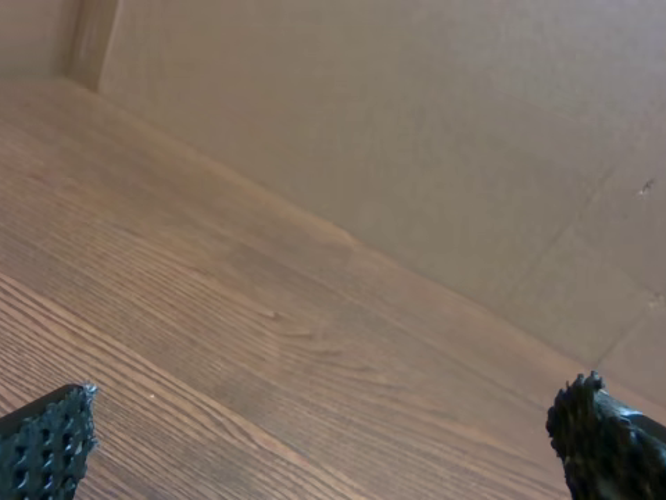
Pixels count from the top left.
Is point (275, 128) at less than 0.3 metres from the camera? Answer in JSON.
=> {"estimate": false}
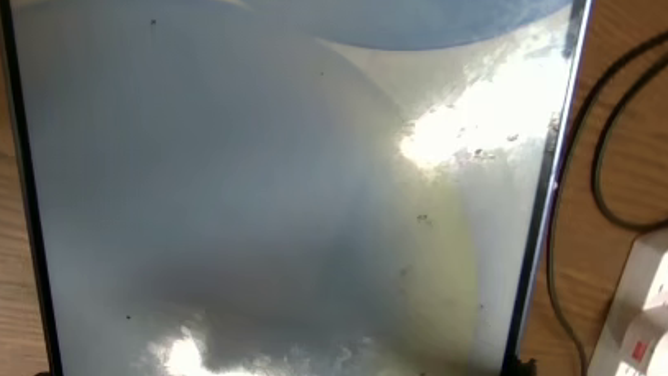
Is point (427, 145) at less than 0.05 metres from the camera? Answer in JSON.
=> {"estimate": false}
